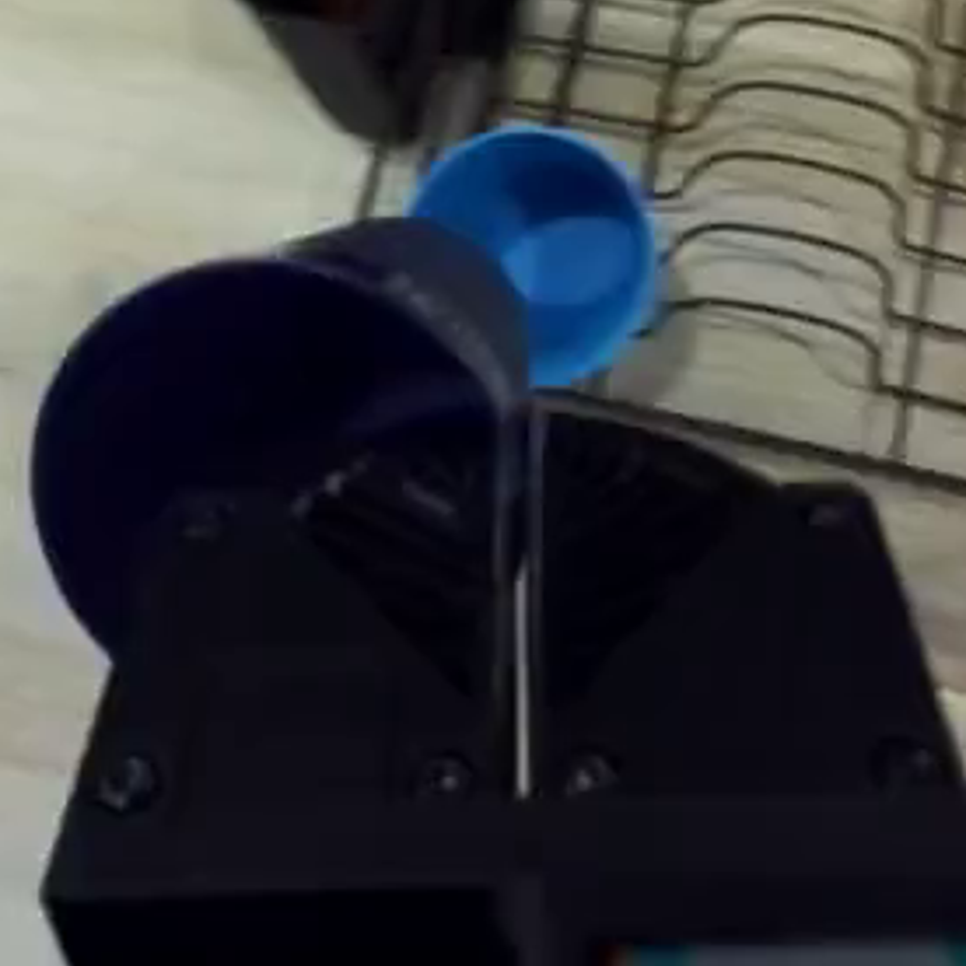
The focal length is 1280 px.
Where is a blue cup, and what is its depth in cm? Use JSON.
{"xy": [530, 190], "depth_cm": 40.6}
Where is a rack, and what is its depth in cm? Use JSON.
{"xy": [918, 330], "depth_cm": 47.9}
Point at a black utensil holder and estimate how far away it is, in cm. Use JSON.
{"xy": [365, 61], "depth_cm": 39.3}
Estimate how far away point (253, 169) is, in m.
0.503
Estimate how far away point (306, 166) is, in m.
0.503
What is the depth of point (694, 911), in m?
0.102
